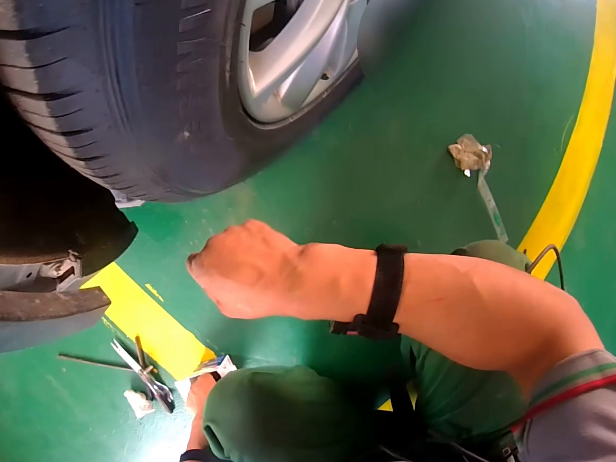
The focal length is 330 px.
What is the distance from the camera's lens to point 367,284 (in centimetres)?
23.3

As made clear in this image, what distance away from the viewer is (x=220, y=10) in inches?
4.69

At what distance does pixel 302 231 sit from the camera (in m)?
0.612

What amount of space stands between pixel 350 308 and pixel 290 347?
43.6 centimetres

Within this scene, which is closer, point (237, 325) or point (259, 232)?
point (259, 232)

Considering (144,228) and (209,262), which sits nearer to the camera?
(209,262)

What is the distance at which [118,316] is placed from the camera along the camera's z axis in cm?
62.6

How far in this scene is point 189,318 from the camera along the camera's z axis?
636 mm

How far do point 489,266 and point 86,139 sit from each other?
272 mm

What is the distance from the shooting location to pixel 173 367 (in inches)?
25.13

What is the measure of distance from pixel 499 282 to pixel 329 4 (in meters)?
0.279

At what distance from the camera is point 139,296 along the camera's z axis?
0.625m

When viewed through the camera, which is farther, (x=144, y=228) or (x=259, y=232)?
(x=144, y=228)

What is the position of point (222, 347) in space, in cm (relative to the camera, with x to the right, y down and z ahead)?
(-17.0, 24.7, 63.9)

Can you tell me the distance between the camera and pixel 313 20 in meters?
0.257

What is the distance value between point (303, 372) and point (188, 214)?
40.2cm

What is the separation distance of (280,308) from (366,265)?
7.5 cm

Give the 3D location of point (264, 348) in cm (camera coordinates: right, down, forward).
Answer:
(-8.1, 24.2, 63.6)

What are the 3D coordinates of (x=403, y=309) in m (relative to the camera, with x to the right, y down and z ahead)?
(0.071, 0.055, 0.223)

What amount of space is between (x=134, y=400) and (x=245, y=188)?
1.803ft

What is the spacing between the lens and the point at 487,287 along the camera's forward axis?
0.682 ft
